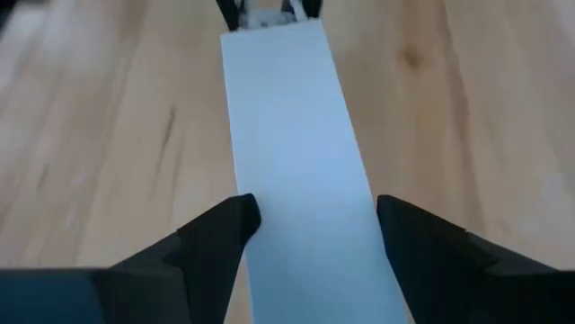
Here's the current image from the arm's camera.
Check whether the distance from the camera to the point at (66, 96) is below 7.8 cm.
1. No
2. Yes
1

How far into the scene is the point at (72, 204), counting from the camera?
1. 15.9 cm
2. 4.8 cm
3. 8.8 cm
1

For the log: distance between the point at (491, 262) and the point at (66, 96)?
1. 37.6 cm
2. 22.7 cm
2

